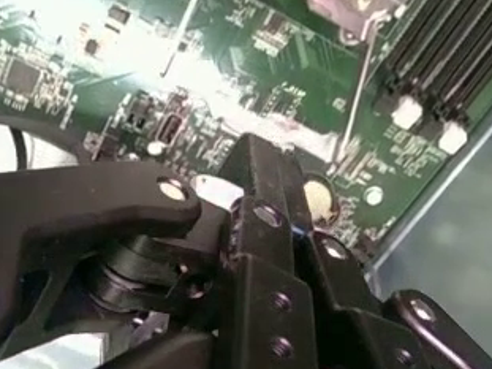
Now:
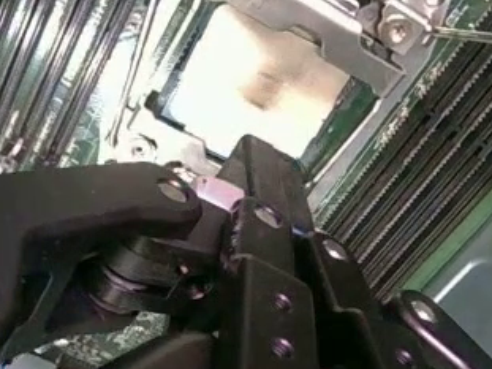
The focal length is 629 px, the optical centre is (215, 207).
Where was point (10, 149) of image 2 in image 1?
out of view
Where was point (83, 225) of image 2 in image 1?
on the gripper
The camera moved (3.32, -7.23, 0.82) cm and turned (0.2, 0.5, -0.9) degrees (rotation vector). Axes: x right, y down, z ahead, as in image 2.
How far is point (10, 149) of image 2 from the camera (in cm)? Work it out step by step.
In image 1: out of view, so can't triangulate
Depth by eye ≈ 19.8 cm
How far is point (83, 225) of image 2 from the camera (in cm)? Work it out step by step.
In image 1: it moves with the camera, so can't triangulate
Depth by eye ≈ 9.6 cm
